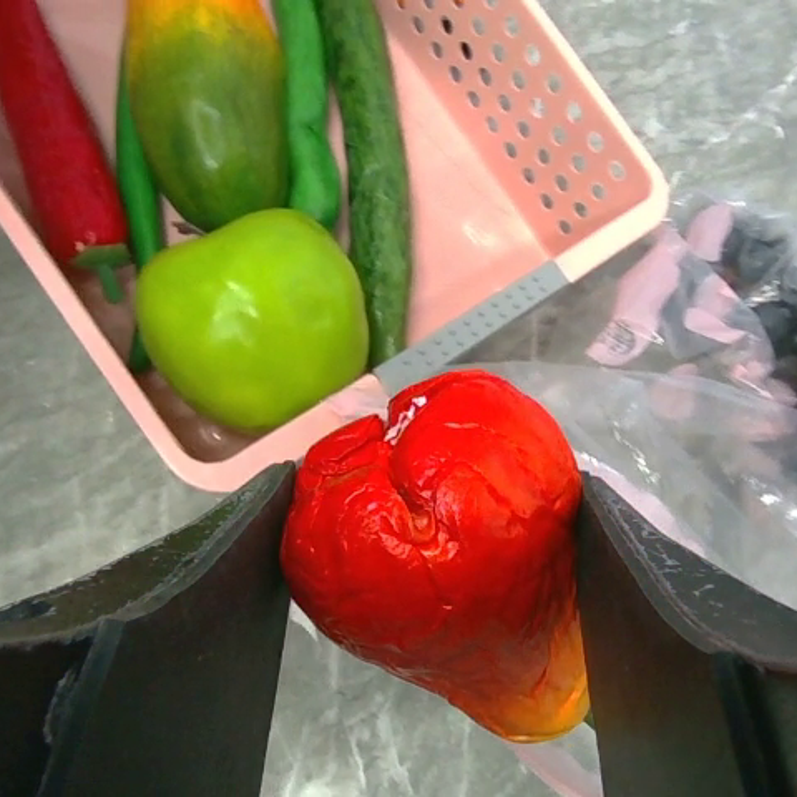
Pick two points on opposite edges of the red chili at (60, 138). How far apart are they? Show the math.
True size: about 2.9 cm
Edges: (17, 152), (93, 128)
Size in the image = sqrt((93 - 17)^2 + (152 - 128)^2) = 80 px
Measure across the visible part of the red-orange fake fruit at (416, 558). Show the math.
True size: about 5.0 cm
Edges: (283, 563), (571, 553)
Size in the image = sqrt((571 - 283)^2 + (563 - 553)^2) = 288 px
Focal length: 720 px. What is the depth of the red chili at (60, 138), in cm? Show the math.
Depth = focal length * true size / size in the image = 720 * 2.9 / 80 = 26.1 cm
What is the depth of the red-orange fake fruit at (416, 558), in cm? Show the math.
Depth = focal length * true size / size in the image = 720 * 5.0 / 288 = 12.5 cm
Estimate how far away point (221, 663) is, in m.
0.093
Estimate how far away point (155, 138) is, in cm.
26.4
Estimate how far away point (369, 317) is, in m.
0.296
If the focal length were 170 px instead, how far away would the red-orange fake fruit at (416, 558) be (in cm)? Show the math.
Depth = focal length * true size / size in the image = 170 * 5.0 / 288 = 3.0 cm
